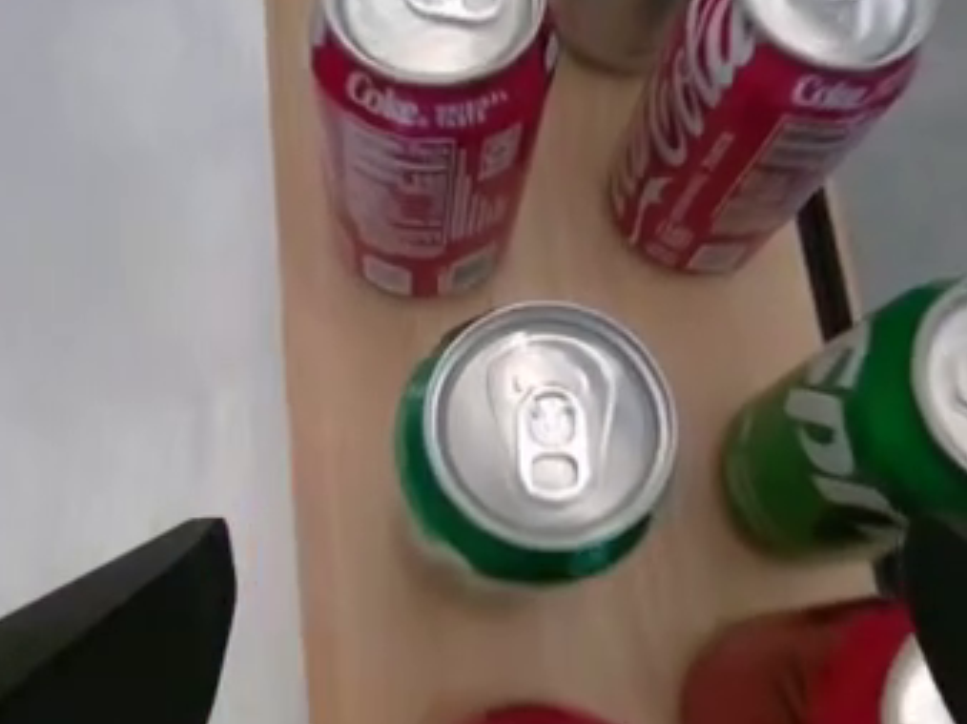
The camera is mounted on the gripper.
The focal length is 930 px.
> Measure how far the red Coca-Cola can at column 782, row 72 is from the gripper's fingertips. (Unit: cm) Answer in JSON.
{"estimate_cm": 17.4}
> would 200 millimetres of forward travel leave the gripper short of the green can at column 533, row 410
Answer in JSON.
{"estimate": false}
